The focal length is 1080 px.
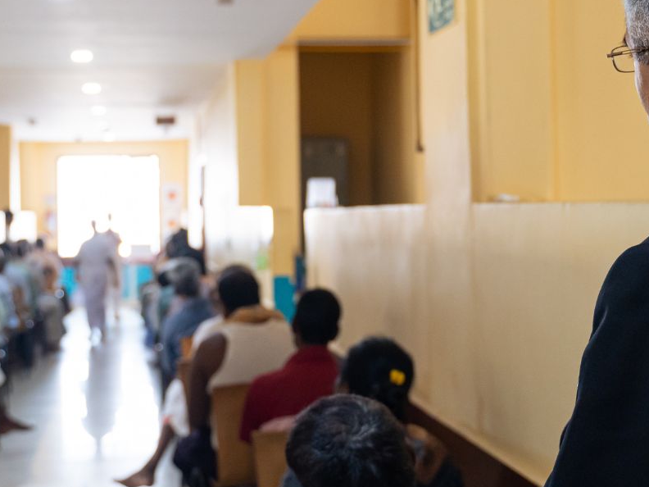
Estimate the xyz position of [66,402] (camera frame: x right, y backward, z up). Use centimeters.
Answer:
(-179, -752, -110)

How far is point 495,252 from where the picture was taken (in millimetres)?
2791

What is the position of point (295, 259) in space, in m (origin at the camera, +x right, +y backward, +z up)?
(-0.24, -9.00, -0.13)

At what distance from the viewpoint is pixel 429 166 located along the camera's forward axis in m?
3.48

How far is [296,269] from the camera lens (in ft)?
28.8

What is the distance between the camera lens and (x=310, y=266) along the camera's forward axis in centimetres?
555

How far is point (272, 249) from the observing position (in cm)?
888

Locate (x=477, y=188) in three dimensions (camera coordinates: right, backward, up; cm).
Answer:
(42, -302, 15)

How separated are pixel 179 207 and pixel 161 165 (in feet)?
2.77

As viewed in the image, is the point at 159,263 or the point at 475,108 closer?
the point at 475,108

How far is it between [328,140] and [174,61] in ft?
6.64

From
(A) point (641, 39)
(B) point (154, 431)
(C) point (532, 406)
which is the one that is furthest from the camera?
(B) point (154, 431)

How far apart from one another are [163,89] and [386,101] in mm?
2438

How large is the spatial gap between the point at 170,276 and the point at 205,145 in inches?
281

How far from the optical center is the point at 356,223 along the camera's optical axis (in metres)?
4.50

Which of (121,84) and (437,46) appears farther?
(121,84)

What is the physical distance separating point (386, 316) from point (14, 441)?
313 cm

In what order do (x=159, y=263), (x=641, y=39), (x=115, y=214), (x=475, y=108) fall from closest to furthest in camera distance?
(x=641, y=39)
(x=475, y=108)
(x=159, y=263)
(x=115, y=214)

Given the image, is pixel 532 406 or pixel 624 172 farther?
pixel 624 172

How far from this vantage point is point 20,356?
29.1 feet

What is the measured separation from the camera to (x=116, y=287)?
11.8 m

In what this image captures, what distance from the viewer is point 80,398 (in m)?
7.66

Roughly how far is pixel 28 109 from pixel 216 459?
10547 mm
